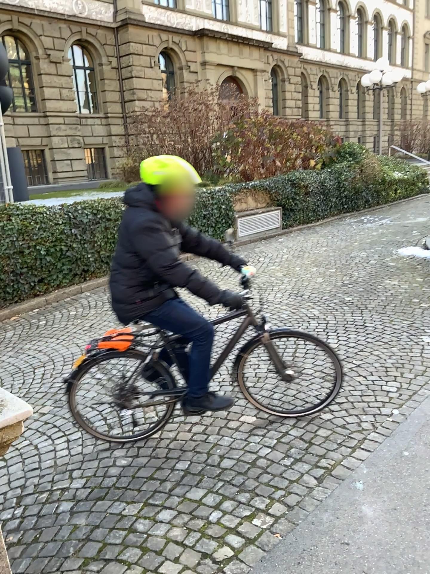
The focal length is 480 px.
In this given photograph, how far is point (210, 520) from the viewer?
2309 millimetres

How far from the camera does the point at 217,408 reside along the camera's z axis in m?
2.94

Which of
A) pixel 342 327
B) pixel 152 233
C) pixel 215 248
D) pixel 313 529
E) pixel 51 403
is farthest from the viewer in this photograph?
pixel 342 327

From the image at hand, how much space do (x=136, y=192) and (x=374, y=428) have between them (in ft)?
6.80

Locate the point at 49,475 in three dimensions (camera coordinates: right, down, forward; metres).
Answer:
(-1.01, 1.19, 2.90)

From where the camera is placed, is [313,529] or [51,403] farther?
[51,403]

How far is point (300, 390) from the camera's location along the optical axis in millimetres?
3650

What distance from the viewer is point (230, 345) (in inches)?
119

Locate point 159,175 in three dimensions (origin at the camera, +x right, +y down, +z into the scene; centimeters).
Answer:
(-28, -55, 245)

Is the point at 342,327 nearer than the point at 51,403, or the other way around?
the point at 51,403

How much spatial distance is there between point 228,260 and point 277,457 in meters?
1.22

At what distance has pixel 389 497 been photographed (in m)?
2.38

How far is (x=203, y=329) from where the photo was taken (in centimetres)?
276

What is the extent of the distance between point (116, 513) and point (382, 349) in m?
2.81

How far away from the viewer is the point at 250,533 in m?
2.19

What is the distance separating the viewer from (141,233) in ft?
8.16

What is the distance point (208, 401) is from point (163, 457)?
0.44m

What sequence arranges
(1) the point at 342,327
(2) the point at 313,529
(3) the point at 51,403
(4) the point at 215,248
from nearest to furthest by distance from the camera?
(2) the point at 313,529
(4) the point at 215,248
(3) the point at 51,403
(1) the point at 342,327

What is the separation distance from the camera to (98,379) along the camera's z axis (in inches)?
157

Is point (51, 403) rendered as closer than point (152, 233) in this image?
No

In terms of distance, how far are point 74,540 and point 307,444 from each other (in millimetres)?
1409

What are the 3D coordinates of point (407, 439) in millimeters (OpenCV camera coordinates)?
(1172, 960, 2879)

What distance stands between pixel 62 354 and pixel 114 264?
2.64 m
